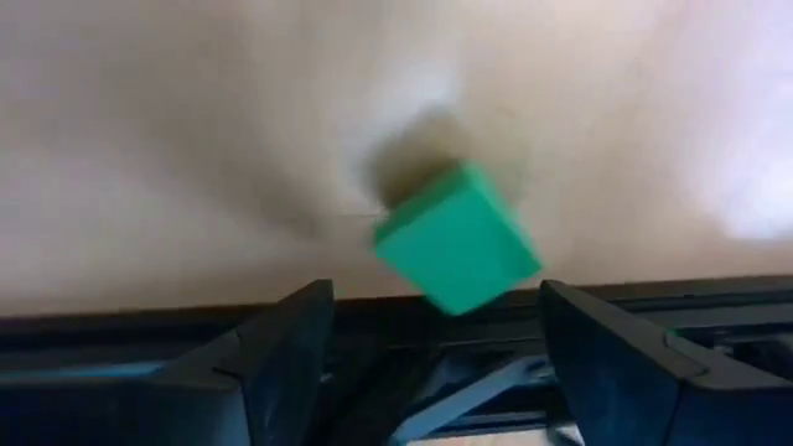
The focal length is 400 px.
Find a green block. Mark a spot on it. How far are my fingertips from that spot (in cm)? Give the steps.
Where the fingertips would meet: at (436, 294), depth ≈ 10.9 cm
Green block: at (457, 242), depth ≈ 10.1 cm
Ahead = object depth - fingertip depth = 10.1 - 10.9 = -0.8 cm
Right of the fingertips ≈ 0.4 cm
Down from the fingertips ≈ -1.4 cm
Straight-line distance = sqrt(ahead^2 + right^2 + down^2) = sqrt((-0.8)^2 + 0.4^2 + (-1.4)^2) = 1.7 cm
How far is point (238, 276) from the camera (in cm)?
12.8
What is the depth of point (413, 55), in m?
0.089
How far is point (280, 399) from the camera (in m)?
0.071
